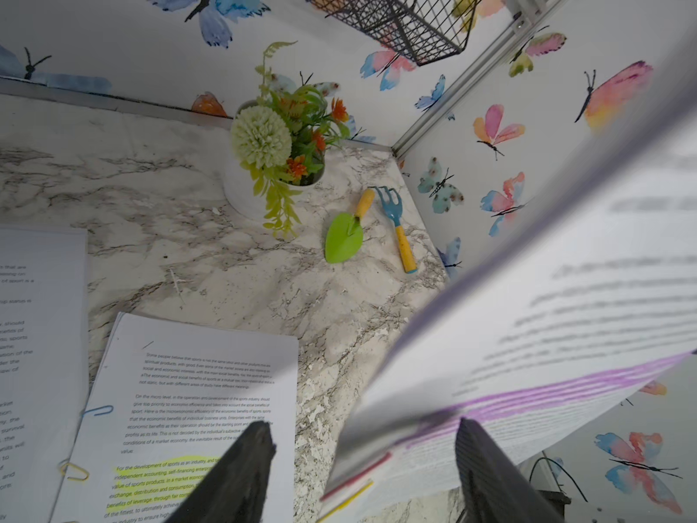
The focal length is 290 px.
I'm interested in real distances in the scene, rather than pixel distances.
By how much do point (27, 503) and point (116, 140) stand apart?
1.177 feet

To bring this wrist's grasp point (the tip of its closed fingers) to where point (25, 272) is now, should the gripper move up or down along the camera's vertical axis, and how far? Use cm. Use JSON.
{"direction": "up", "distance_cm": 4.2}

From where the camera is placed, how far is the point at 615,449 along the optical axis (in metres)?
0.60

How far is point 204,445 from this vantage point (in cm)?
31.6

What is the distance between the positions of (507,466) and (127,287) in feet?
1.27

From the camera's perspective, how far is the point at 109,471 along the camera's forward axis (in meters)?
0.27

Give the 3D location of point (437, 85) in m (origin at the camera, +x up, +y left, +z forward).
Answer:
(0.397, -0.216, 0.707)

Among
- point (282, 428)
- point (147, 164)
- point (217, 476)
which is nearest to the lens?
point (217, 476)

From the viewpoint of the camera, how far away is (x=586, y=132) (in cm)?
58.2

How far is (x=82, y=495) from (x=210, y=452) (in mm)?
101

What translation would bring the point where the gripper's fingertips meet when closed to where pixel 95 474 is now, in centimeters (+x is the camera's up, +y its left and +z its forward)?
(-12.4, 22.6, 16.8)

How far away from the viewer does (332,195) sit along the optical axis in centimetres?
59.8

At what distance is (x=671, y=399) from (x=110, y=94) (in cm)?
106.1

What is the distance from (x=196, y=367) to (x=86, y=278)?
0.462 ft

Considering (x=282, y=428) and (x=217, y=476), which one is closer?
(x=217, y=476)

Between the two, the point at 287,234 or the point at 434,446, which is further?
the point at 287,234

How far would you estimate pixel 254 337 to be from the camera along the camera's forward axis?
15.47 inches

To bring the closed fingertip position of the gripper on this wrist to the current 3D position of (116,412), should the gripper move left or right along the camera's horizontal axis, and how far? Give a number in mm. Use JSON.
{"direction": "left", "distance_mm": 225}

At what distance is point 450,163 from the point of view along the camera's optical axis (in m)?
0.79

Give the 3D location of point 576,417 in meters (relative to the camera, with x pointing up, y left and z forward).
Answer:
(-0.073, -0.115, 0.142)

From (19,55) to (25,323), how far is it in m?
0.29

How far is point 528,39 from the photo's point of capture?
63.2 cm

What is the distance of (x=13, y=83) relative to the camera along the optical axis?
35.0 cm

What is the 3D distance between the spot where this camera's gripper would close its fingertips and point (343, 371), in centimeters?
37.5

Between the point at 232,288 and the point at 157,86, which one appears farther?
the point at 157,86

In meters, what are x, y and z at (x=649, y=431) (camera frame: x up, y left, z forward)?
(-0.321, -0.608, 0.562)

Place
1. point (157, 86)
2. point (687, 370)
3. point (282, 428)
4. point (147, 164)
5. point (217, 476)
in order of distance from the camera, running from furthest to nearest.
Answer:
1. point (687, 370)
2. point (157, 86)
3. point (147, 164)
4. point (282, 428)
5. point (217, 476)
